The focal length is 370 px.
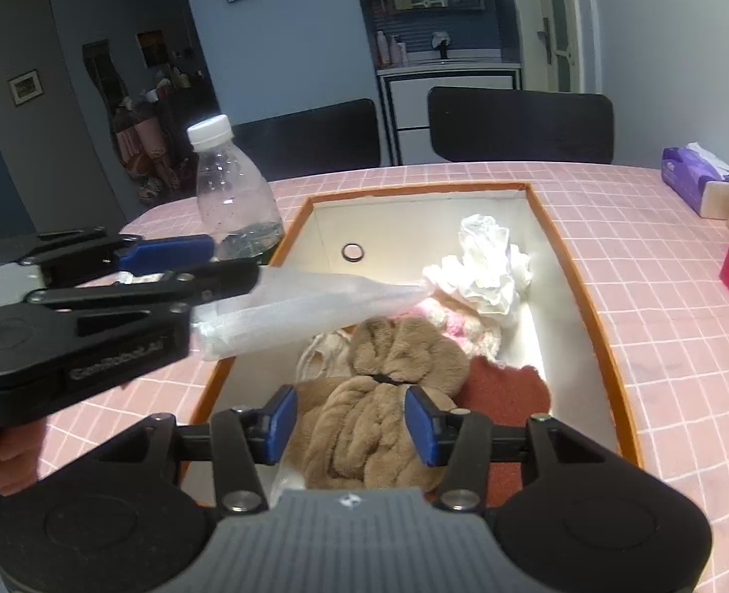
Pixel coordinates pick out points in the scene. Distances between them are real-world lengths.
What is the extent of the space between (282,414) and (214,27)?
2176 mm

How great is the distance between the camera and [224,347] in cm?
17.1

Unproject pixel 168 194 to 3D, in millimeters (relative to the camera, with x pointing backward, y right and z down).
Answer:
(-2650, -1588, -842)

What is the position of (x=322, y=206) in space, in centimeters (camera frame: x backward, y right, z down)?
(-34.9, -4.0, -8.6)

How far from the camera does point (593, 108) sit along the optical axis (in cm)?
57.0

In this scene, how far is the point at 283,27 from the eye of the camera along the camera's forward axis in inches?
58.83

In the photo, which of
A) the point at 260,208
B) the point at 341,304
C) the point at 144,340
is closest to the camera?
the point at 144,340

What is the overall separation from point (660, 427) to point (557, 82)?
1.743m

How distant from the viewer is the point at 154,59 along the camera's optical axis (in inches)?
98.34

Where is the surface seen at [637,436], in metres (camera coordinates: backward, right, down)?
(-0.118, 0.117, 0.058)

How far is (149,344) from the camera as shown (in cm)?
9.9

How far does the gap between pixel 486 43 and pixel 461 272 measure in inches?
91.64

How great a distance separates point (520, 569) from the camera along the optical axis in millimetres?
42

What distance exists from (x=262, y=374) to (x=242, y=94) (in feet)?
6.645

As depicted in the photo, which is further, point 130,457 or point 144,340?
point 144,340

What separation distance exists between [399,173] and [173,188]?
105.43 inches

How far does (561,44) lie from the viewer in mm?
1192

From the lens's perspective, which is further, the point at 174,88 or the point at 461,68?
the point at 174,88

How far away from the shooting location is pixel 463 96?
0.663 meters

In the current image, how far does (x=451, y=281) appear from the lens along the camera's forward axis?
26.4cm

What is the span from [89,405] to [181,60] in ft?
12.669

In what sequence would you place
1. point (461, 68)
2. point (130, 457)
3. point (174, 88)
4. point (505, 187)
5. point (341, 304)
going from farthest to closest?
point (174, 88) > point (461, 68) > point (505, 187) > point (341, 304) > point (130, 457)

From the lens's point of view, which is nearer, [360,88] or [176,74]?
[360,88]
